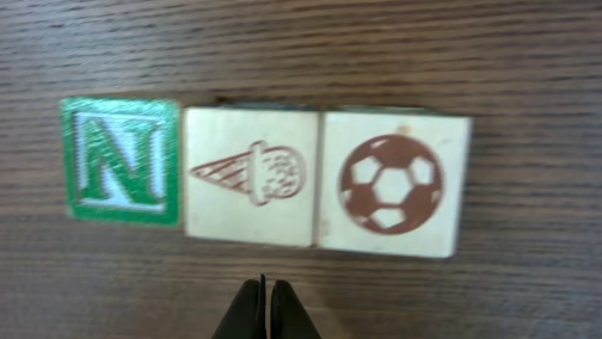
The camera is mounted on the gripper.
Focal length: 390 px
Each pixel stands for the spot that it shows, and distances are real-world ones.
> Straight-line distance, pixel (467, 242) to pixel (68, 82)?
Approximately 130 mm
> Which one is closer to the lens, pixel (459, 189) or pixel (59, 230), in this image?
Pixel (459, 189)
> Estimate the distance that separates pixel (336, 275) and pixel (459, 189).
Approximately 53 mm
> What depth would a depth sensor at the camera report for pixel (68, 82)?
Approximately 114 mm
